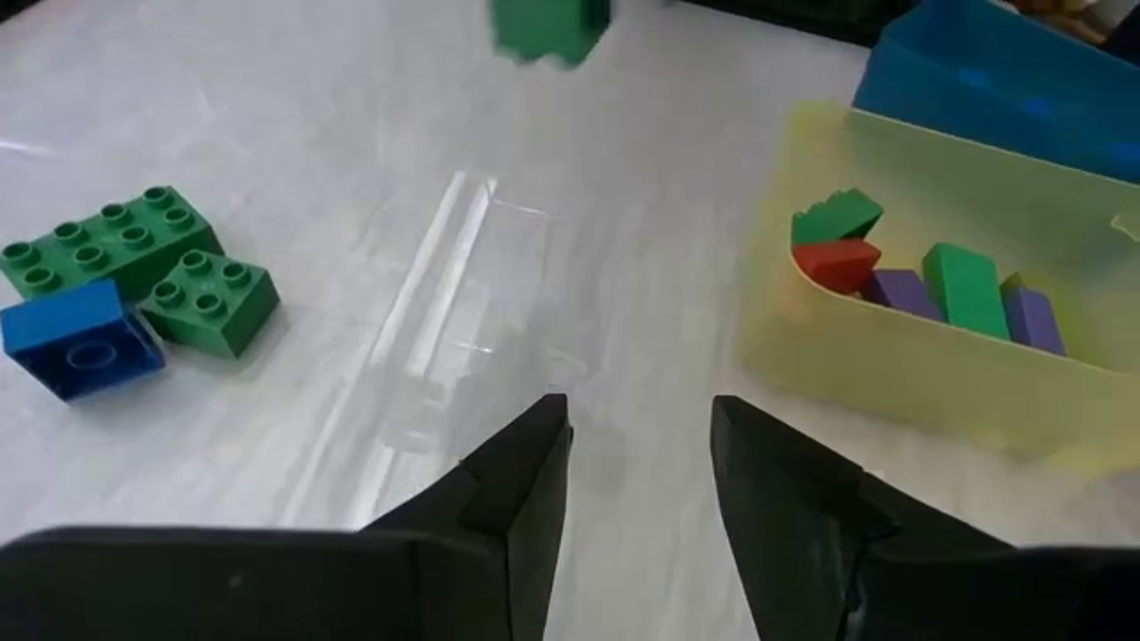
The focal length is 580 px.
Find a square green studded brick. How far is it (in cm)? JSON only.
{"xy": [207, 308], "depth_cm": 21.0}
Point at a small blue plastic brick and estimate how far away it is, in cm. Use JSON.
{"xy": [77, 339], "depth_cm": 18.7}
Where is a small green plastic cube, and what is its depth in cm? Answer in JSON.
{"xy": [959, 273], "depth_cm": 28.3}
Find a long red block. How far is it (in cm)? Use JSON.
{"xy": [838, 264], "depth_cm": 25.1}
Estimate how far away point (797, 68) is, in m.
0.427
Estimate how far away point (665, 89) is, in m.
0.382
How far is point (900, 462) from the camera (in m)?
0.239
